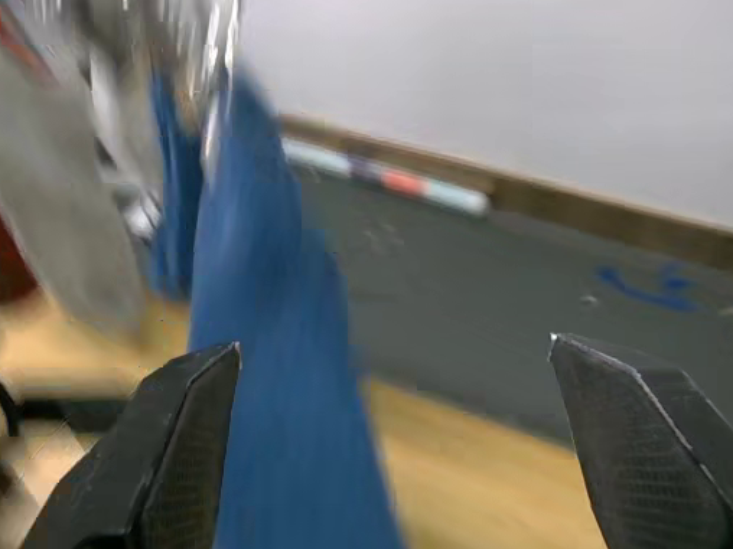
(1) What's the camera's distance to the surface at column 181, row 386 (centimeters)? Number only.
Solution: 7.6
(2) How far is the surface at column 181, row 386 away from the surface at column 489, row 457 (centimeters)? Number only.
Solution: 27.0
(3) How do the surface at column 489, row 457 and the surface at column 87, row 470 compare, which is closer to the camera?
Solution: surface at column 87, row 470
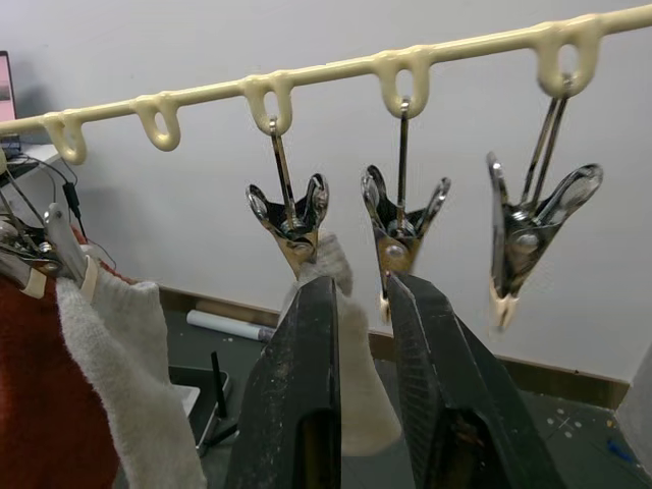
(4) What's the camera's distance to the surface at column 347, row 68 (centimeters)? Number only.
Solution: 16.3
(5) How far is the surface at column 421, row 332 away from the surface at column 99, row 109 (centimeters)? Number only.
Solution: 17.4
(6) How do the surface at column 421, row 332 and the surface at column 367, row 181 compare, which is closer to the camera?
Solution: surface at column 421, row 332
